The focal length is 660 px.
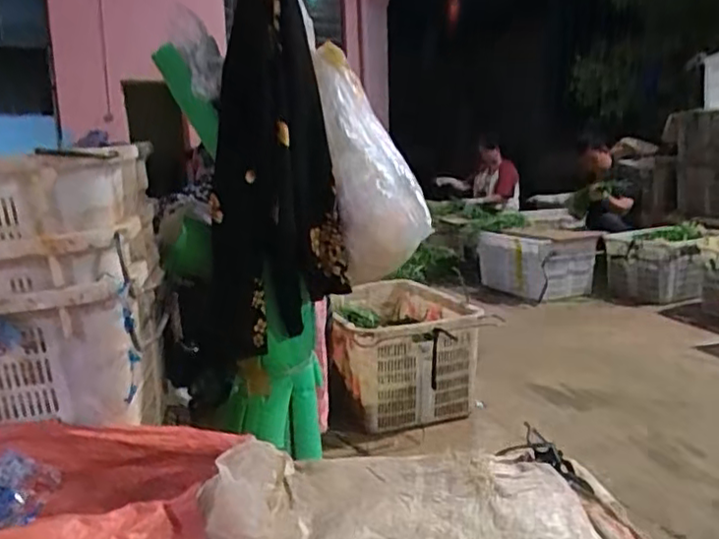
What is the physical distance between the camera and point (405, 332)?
89.46 inches

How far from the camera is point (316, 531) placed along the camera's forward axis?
0.854m

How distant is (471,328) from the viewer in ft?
7.554

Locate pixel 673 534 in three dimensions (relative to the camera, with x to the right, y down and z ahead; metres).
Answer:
(0.797, 0.673, 1.680)

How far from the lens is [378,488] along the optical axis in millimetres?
954

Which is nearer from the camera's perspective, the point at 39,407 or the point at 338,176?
the point at 39,407

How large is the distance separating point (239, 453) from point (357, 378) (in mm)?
1240

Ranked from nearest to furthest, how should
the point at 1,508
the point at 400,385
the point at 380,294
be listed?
the point at 1,508
the point at 400,385
the point at 380,294

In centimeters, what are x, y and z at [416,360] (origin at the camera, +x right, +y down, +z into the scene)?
(19.7, 31.5, 228.8)

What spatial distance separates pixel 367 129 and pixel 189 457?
0.639 meters

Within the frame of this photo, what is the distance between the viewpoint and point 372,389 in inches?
88.41

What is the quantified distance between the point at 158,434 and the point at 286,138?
0.503 m

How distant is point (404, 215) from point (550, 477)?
511mm

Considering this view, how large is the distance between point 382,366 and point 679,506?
0.945 m

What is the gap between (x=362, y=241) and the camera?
1230mm

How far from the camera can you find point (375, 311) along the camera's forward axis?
9.744ft

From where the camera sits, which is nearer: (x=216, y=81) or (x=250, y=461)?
(x=250, y=461)

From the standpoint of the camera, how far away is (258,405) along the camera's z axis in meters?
1.327

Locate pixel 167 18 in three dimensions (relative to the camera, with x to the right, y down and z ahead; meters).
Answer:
(-0.295, -0.387, 1.019)

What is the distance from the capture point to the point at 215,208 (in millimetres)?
1155

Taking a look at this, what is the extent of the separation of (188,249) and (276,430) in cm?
41.8

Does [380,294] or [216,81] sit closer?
[216,81]

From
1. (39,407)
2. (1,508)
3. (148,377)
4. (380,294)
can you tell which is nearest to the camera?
(1,508)
